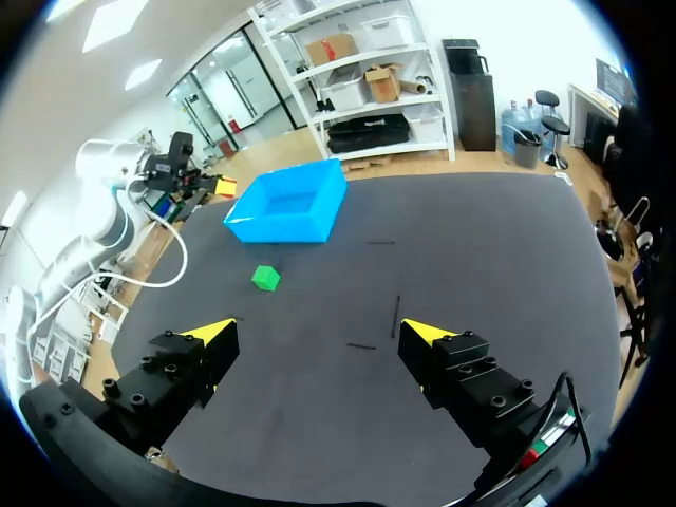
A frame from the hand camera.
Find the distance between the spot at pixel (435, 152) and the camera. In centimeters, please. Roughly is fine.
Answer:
The spot at pixel (435, 152) sits about 164 cm away.
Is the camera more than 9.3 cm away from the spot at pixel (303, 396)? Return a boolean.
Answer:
true
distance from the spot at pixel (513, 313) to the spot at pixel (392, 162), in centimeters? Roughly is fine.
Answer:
Somewhere around 179 cm.
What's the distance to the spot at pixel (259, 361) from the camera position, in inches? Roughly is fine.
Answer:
Roughly 11 in.
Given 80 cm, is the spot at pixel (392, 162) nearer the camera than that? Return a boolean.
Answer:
false
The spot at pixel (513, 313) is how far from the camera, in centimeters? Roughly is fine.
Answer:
Somewhere near 19 cm.
